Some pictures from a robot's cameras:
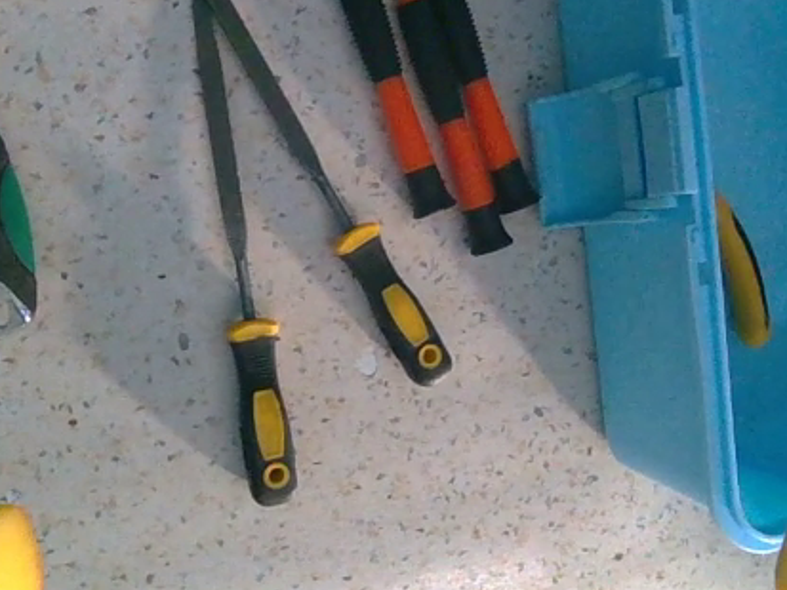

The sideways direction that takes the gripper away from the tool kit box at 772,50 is left.
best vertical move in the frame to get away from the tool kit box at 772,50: down
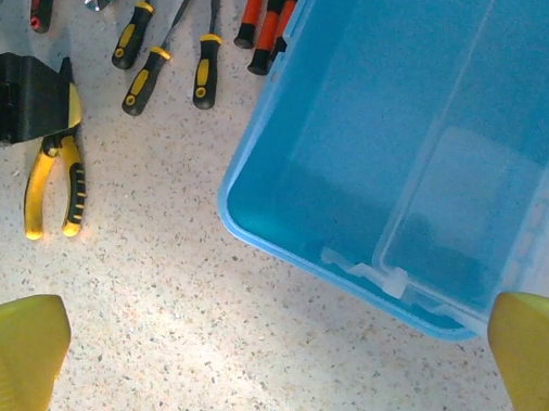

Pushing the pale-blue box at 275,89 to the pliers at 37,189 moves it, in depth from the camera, farther
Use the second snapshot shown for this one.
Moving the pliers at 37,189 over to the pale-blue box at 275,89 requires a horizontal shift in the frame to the right.
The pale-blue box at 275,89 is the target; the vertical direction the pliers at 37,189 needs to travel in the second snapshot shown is up.
